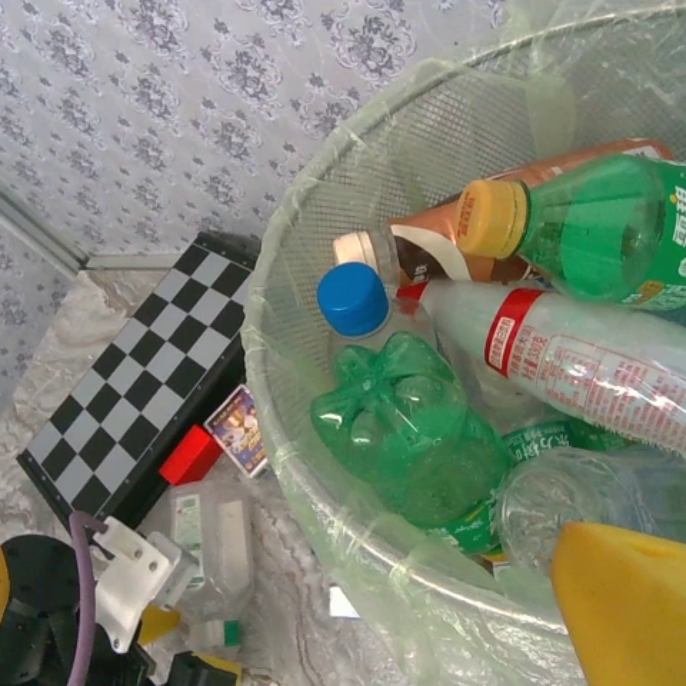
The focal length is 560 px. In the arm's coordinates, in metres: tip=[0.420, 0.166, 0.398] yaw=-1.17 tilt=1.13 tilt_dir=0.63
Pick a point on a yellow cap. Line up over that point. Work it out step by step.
Yellow cap: at (492, 210)
Where the gripper would land: (439, 645)
Error right in the picture: about 0.056 m
Error up in the picture: about 0.142 m
Picture right, in the arm's axes = (cos(yaw), sin(yaw)) = (cos(-1.17), sin(-1.17)) = (0.390, -0.921)
Picture up, in the arm's axes = (-sin(yaw), cos(yaw)) = (0.921, 0.390)
Move = error right * picture right + error up * picture up = 0.056 * (0.390, -0.921) + 0.142 * (0.921, 0.390) = (0.153, 0.004) m
Target = tip + move = (0.420, 0.166) + (0.153, 0.004) = (0.573, 0.170) m
Distance to move = sqrt(0.153^2 + 0.004^2) = 0.153 m
Lined up to begin with (within 0.02 m)? 0.153 >= 0.02, so no
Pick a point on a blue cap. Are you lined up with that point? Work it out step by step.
Blue cap: at (352, 299)
Where the gripper would land: (439, 645)
Error right in the picture: about -0.009 m
Error up in the picture: about 0.134 m
Picture right, in the arm's axes = (cos(yaw), sin(yaw)) = (cos(-1.17), sin(-1.17)) = (0.390, -0.921)
Picture up, in the arm's axes = (-sin(yaw), cos(yaw)) = (0.921, 0.390)
Move = error right * picture right + error up * picture up = -0.009 * (0.390, -0.921) + 0.134 * (0.921, 0.390) = (0.120, 0.061) m
Target = tip + move = (0.420, 0.166) + (0.120, 0.061) = (0.540, 0.227) m
Distance to move = sqrt(0.120^2 + 0.061^2) = 0.135 m
Lined up (within 0.02 m)? 0.135 >= 0.02, so no
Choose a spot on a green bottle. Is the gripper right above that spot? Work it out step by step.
Green bottle: at (625, 229)
Where the gripper would land: (439, 645)
Error right in the picture: about 0.099 m
Error up in the picture: about 0.132 m
Picture right, in the arm's axes = (cos(yaw), sin(yaw)) = (cos(-1.17), sin(-1.17)) = (0.390, -0.921)
Picture up, in the arm's axes = (-sin(yaw), cos(yaw)) = (0.921, 0.390)
Move = error right * picture right + error up * picture up = 0.099 * (0.390, -0.921) + 0.132 * (0.921, 0.390) = (0.160, -0.040) m
Target = tip + move = (0.420, 0.166) + (0.160, -0.040) = (0.580, 0.126) m
Distance to move = sqrt(0.160^2 + (-0.040)^2) = 0.165 m
Lined up (within 0.02 m)? 0.165 >= 0.02, so no
